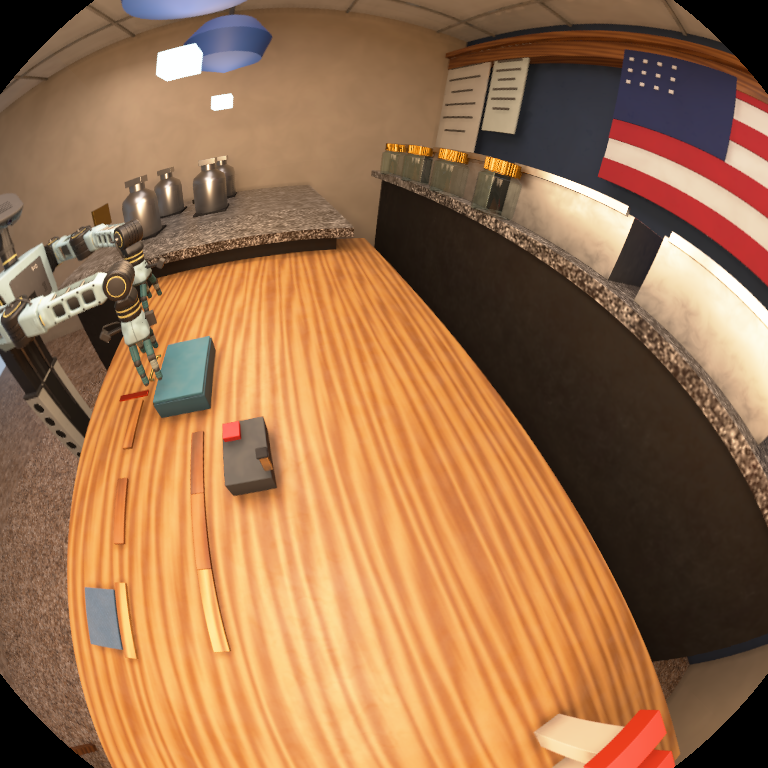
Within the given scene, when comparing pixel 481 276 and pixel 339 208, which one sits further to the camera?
pixel 339 208

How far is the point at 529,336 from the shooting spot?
0.95 meters

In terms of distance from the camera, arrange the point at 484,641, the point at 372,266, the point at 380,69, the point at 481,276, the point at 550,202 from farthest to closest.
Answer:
the point at 380,69
the point at 372,266
the point at 481,276
the point at 550,202
the point at 484,641

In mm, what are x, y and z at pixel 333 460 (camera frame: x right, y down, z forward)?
(-100, 152, 557)

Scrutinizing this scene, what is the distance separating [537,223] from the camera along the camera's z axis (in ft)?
2.60

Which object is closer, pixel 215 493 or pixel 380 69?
pixel 215 493

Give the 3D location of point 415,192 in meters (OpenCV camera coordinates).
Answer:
(0.168, -1.019, 1.305)

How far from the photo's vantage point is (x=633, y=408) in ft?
1.95

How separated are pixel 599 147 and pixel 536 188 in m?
1.17

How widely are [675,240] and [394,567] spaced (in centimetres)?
93.8

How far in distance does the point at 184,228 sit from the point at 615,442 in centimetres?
217.2

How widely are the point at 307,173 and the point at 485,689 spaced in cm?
324.5

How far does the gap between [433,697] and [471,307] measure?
132.6cm

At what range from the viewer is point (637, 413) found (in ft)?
1.91

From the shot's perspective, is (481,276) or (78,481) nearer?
(78,481)

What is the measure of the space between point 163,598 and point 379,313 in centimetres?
95.8

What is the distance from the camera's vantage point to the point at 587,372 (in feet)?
2.42

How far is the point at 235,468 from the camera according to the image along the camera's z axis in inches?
18.11

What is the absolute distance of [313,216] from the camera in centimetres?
133.5

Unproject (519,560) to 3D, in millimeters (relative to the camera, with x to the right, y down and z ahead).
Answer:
(258, 336, 438)

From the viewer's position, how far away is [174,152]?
4.838 ft

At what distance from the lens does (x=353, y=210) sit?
260.4 cm

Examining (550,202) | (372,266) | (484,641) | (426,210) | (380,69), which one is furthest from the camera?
(380,69)
